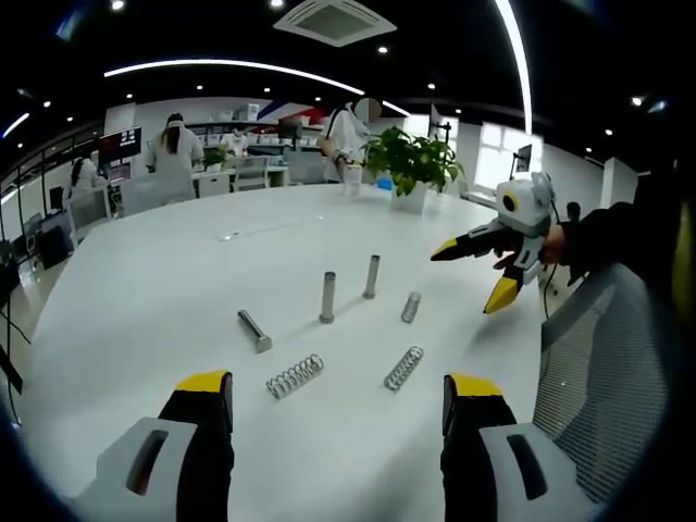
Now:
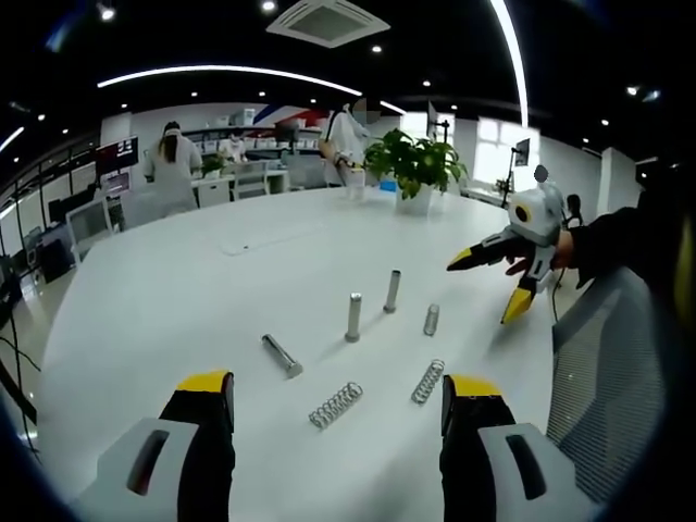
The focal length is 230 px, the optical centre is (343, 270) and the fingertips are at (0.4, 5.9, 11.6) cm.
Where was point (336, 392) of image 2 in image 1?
[298, 362]
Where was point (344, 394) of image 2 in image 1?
[305, 365]
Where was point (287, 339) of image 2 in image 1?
[262, 317]
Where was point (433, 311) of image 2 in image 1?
[414, 299]
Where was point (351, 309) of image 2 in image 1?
[326, 288]
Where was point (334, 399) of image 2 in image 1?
[294, 369]
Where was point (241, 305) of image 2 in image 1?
[225, 285]
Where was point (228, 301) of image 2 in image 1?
[214, 282]
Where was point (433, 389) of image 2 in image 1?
[408, 378]
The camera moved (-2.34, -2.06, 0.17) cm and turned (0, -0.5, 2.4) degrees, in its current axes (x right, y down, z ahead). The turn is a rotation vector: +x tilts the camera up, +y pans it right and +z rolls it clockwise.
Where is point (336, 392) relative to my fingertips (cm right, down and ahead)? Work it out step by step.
Match in image 1: (298, 362)
Lens distortion: too large to triangulate
Depth by eye ~ 18.8 cm
Right of the camera ~ -0.6 cm
Down from the camera ~ 11.1 cm
From the fingertips = (right, down, depth) - fingertips = (-0.6, 11.1, 18.8) - (0.4, 5.9, 11.6) = (-1.0, 5.2, 7.2) cm
Between the fingers? no
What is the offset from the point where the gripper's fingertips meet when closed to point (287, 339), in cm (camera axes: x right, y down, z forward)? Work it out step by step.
Match in image 1: (262, 317)
Lens distortion: small
Without the rotation = (262, 317) rotated by (0, 0.5, -2.4) degrees = (266, 320)
Disparity in x = 266 - 287 = -21 px
Pixels from centre = 266 - 343 = -77 px
Depth = (focal length * move right - pixels from centre * move ahead) / disparity = (230 * (-2.34) - (-77) * 0.17) / (-21) = (-538.2 - (-13.09)) / (-21) = -525.11 / (-21) = 25.0 cm
Right of the camera ~ -6.4 cm
Down from the camera ~ 8.0 cm
From the fingertips = (right, down, depth) - fingertips = (-6.4, 8.0, 25.0) - (0.4, 5.9, 11.6) = (-6.8, 2.1, 13.4) cm
Between the fingers? no
